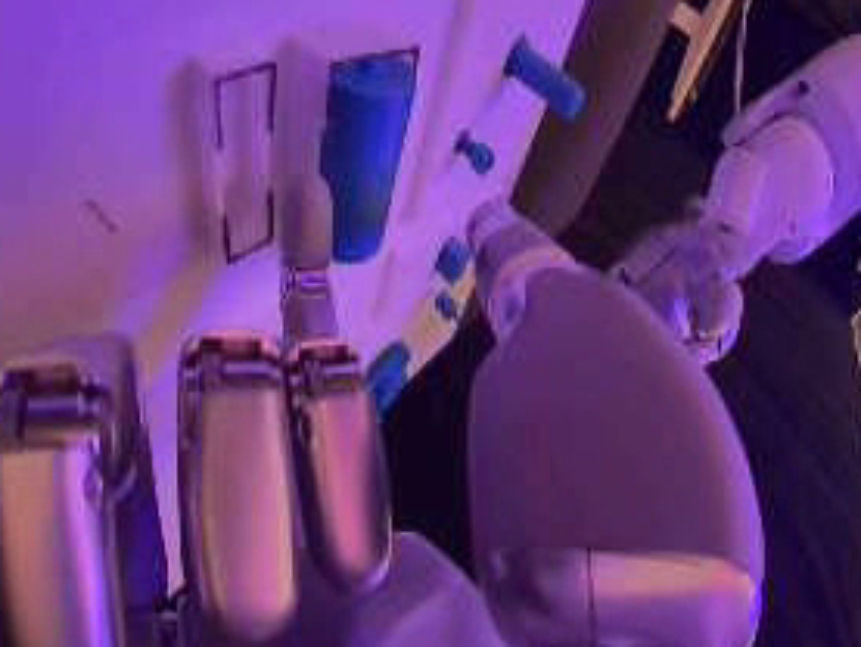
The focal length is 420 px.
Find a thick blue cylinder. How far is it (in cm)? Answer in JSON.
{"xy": [368, 104], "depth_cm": 12.0}
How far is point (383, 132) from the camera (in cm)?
12.9
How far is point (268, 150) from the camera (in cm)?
12.4
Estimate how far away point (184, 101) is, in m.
0.106
